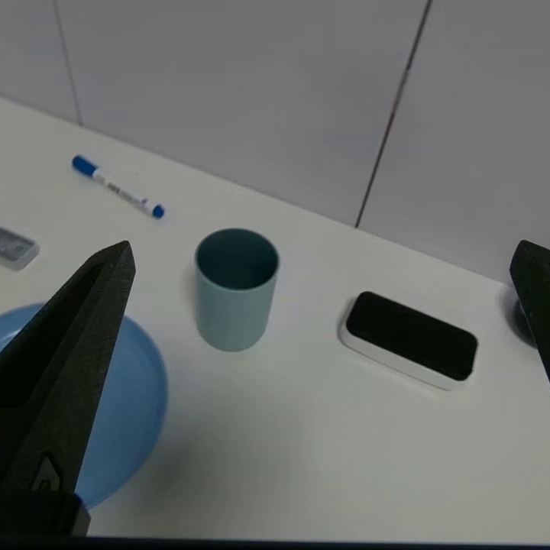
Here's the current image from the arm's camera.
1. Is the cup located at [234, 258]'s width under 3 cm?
no
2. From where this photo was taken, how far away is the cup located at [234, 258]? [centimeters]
45.6 cm
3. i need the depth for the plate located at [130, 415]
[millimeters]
417 mm
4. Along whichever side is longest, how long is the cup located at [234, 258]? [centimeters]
11.5 cm
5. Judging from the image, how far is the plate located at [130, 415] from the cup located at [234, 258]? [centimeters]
16.3 cm
